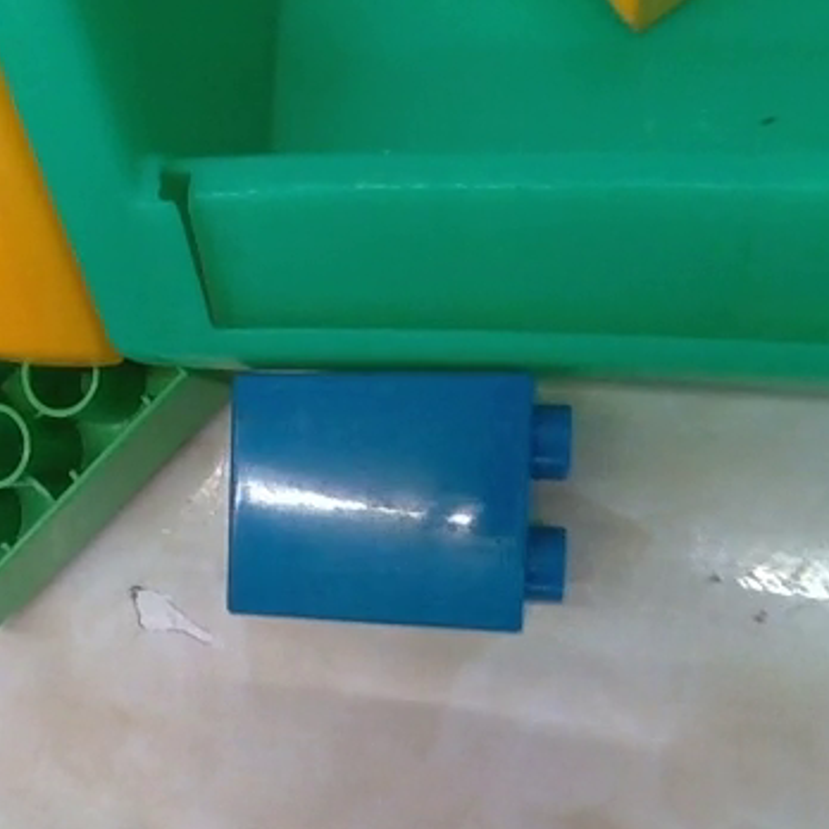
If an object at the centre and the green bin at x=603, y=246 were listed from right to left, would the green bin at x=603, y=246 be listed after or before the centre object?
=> before
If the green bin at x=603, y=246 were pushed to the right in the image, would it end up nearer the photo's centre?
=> no
